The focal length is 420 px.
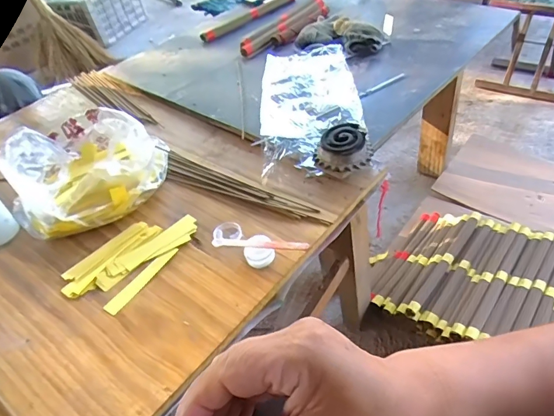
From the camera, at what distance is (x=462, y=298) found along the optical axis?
794 mm

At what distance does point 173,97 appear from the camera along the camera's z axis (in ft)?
2.795

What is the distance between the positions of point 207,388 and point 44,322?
0.427 meters

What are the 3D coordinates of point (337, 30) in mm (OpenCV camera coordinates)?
(138, -406, 944)

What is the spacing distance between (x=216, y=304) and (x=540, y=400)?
353mm

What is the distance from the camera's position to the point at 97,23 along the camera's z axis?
2309 millimetres

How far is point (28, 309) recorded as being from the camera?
0.542 metres

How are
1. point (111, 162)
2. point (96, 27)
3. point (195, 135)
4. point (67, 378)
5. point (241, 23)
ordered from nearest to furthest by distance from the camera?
point (67, 378), point (111, 162), point (195, 135), point (241, 23), point (96, 27)

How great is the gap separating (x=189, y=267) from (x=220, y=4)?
1.593 metres

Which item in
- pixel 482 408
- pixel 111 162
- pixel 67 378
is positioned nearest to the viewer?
pixel 482 408

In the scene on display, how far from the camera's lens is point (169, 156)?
70.9cm

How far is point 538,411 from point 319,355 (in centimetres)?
15.1

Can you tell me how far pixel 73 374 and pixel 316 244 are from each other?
0.310 m

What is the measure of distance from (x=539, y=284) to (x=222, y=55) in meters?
0.823

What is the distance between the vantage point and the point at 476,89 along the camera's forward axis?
1467mm

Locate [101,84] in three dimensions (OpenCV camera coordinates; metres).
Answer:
(-0.388, -0.276, 0.967)

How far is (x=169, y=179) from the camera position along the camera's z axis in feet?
2.251

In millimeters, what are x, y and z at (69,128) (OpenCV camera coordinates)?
(-350, -135, 739)

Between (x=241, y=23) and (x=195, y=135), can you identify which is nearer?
(x=195, y=135)

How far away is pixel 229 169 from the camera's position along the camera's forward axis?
0.680m

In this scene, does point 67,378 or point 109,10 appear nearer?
point 67,378

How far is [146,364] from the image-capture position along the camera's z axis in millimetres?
460

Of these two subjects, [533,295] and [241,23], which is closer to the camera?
[533,295]
